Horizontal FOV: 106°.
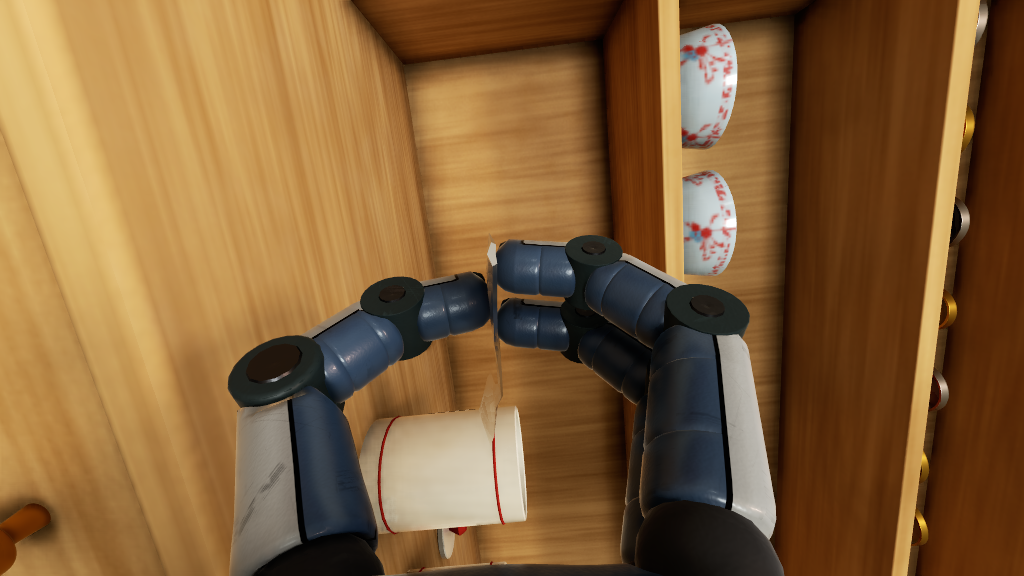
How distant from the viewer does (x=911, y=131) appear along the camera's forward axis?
0.408 m

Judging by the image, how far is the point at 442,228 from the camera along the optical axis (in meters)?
0.621

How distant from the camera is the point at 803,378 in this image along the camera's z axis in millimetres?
613

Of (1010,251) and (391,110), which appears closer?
(391,110)

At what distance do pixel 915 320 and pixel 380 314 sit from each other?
57.8 cm

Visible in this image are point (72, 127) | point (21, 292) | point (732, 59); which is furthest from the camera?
point (732, 59)

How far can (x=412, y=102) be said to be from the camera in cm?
58.1

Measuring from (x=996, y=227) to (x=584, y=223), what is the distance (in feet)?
1.936

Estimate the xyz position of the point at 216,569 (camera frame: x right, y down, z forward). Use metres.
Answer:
(-0.127, 0.121, 0.169)

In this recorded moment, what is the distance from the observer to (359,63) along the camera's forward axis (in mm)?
395

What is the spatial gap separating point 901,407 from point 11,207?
73.4 centimetres

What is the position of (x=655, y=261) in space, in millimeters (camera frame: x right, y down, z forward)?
(161, -30, 438)

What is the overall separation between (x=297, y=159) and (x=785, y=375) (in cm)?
75.7

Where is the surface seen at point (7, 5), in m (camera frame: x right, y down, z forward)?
(-0.156, -0.088, 0.121)

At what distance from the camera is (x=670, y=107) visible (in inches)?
14.79

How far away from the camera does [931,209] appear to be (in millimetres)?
397

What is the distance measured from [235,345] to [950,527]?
1.090 metres

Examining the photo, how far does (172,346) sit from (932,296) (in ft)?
2.080

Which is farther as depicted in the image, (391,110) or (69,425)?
(391,110)

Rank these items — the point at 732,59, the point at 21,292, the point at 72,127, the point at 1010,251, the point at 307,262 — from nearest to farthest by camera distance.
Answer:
1. the point at 72,127
2. the point at 21,292
3. the point at 307,262
4. the point at 732,59
5. the point at 1010,251

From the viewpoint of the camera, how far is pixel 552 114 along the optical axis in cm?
58.3

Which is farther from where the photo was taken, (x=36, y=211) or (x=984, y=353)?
(x=984, y=353)

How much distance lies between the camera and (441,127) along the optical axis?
58.8cm
